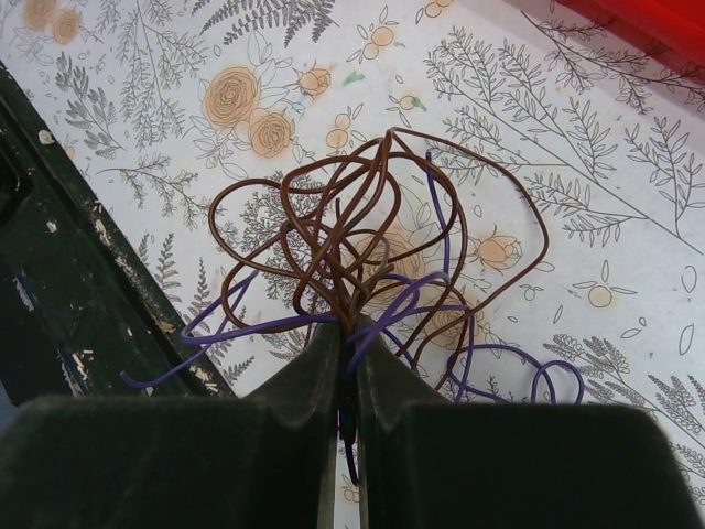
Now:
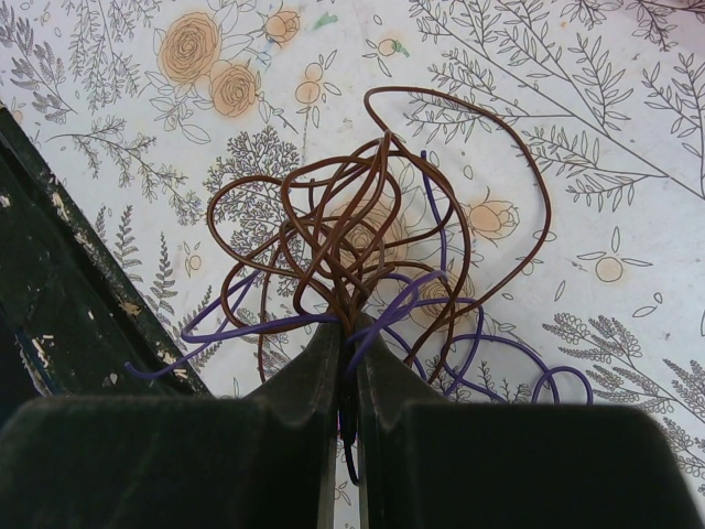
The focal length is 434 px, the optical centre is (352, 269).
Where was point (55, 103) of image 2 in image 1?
[105, 140]
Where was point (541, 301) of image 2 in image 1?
[541, 323]
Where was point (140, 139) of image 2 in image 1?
[183, 174]
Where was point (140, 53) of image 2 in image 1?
[186, 100]
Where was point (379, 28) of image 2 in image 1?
[400, 86]
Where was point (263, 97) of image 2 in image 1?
[297, 141]
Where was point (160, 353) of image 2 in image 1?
[194, 367]
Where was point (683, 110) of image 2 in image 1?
[659, 163]
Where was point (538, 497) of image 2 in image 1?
on the gripper
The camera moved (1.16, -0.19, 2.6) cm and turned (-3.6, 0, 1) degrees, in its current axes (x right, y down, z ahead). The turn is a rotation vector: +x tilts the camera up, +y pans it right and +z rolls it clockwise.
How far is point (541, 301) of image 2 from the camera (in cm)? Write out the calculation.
Match in image 1: (541, 323)
Lens distortion: small
Without the rotation = (541, 323) rotated by (3.6, 0, -1) degrees = (541, 292)
Disparity in y = 292 - 301 = -9 px, too small to triangulate
Estimated depth ≈ 16.7 cm
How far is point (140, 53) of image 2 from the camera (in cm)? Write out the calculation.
Match in image 1: (186, 100)
Lens distortion: small
Without the rotation = (186, 100) rotated by (3.6, 0, -1) degrees = (178, 71)
Disparity in x = 178 - 140 = 38 px
Pixels from centre = 178 - 352 = -174 px
Depth = (focal length · move right - pixels from centre · move ahead) / disparity = (434 · 1.16 - (-174) · 2.6) / 38 = (503.44 - (-452.4)) / 38 = 955.84 / 38 = 25.2 cm
